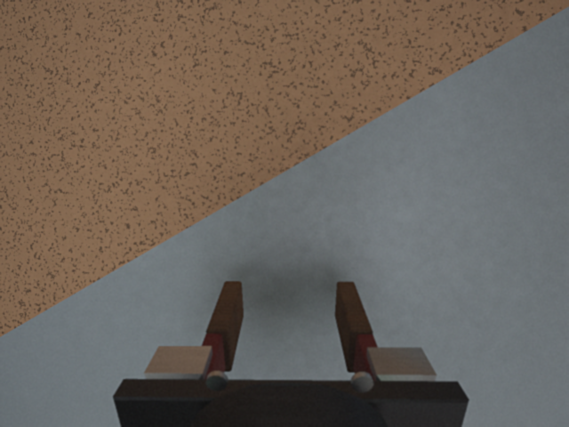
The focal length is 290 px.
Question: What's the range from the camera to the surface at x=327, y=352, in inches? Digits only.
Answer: 5.6

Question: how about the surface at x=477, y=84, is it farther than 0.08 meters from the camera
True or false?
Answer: true

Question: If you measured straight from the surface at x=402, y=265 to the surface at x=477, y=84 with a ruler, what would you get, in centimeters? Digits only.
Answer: 8.8

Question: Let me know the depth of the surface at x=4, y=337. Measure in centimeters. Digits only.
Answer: 17.1

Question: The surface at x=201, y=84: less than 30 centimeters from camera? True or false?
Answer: true

